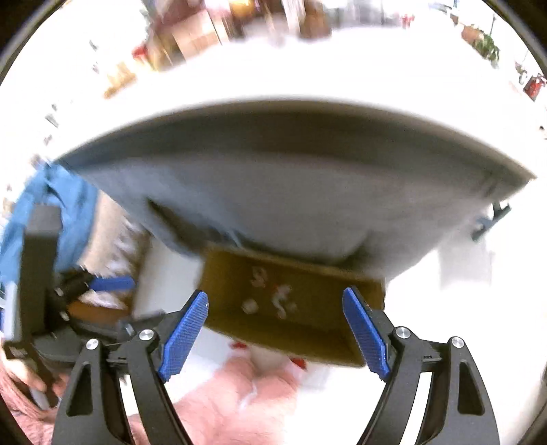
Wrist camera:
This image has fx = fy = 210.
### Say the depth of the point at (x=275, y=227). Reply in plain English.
Its depth is about 347 mm.

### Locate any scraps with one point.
(x=277, y=300)

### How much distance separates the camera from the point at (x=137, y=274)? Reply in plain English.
Looks like 844 mm.

